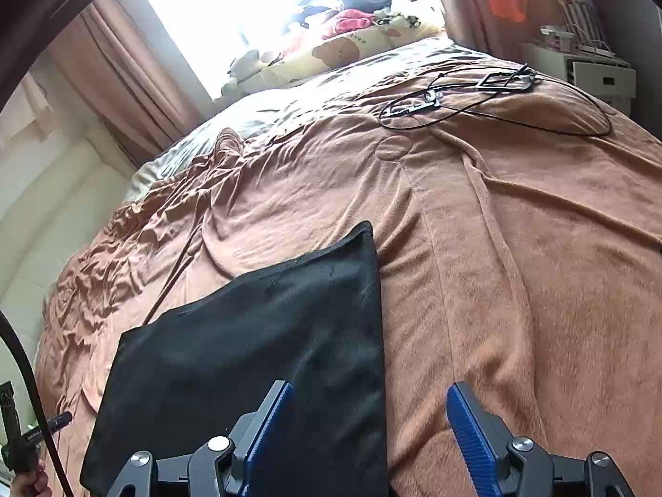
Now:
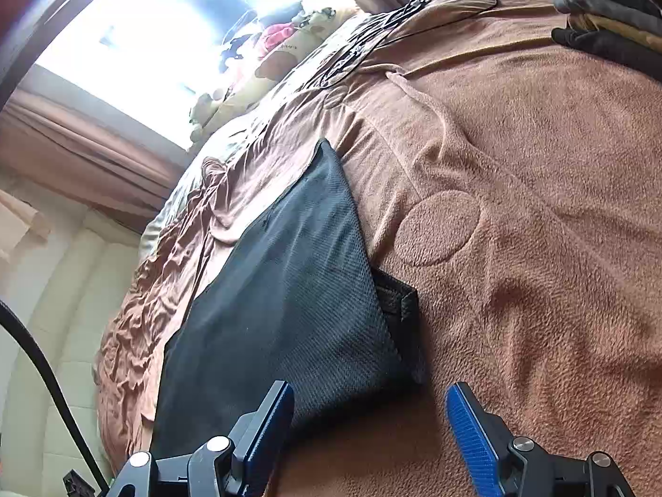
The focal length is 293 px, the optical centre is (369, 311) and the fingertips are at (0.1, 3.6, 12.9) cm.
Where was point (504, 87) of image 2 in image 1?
[592, 300]
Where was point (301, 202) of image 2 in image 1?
[319, 304]
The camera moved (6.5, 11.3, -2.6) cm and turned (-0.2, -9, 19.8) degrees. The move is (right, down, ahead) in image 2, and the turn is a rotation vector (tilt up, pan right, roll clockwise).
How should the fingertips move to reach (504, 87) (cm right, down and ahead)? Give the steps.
Same point in image 1: (592, 300)
Lens distortion: large, but it mostly cancels out here
Without the rotation = (592, 300) rotated by (0.2, 9, -19.8) degrees = (654, 203)
Parallax in x = 654 - 504 = 150 px
Pixels from centre = 654 - 369 = 285 px
Depth = (focal length * move right - pixels from centre * move ahead) / parallax = (293 * 6.5 - 285 * (-2.6)) / 150 = (1904.5 - (-741)) / 150 = 2645.5 / 150 = 17.6 cm
Right of the camera: about 11.6 cm
Down from the camera: about -19.2 cm
Offset = (right, down, depth) - fingertips = (11.6, -19.2, 17.6) - (0.1, 3.6, 12.9) = (11.5, -22.8, 4.7) cm
Between the fingers? no
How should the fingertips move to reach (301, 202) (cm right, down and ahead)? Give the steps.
Same point in image 1: (319, 304)
Lens distortion: small
Without the rotation = (319, 304) rotated by (0.2, 9, -19.8) degrees = (365, 312)
Parallax in y = 312 - 202 = 110 px
Pixels from centre = 312 - 311 = 1 px
Depth = (focal length * move down - pixels from centre * move ahead) / parallax = (293 * 11.3 - 1 * (-2.6)) / 110 = (3310.9 - (-2.6)) / 110 = 3313.5 / 110 = 30.1 cm
Right of the camera: about -7.5 cm
Down from the camera: about -11.9 cm
Offset = (right, down, depth) - fingertips = (-7.5, -11.9, 30.1) - (0.1, 3.6, 12.9) = (-7.6, -15.5, 17.2) cm
Between the fingers? no
